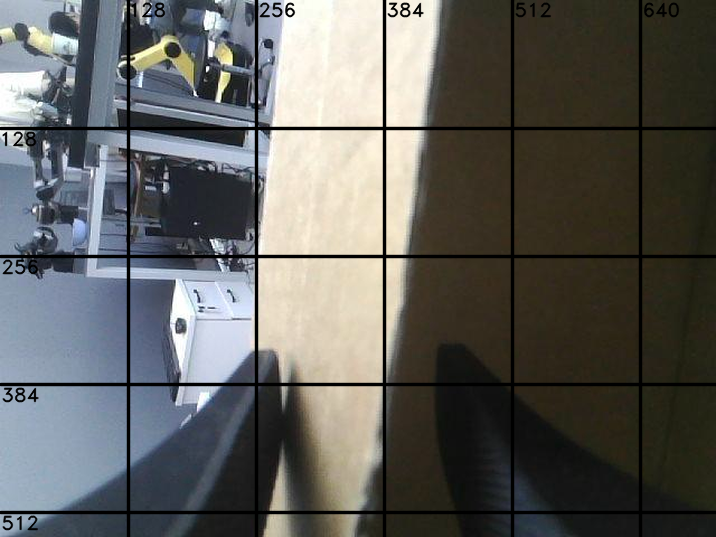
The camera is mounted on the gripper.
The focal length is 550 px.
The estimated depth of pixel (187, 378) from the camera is 237 centimetres.
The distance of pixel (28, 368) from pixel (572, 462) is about 288 centimetres.
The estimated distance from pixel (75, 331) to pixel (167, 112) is 118 centimetres.
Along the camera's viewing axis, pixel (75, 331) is 278 centimetres out.
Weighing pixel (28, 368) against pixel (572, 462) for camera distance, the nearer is pixel (572, 462).
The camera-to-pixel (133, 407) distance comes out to 249 centimetres.
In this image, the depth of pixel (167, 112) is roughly 265 centimetres.
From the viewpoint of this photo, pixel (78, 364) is 260 centimetres away.
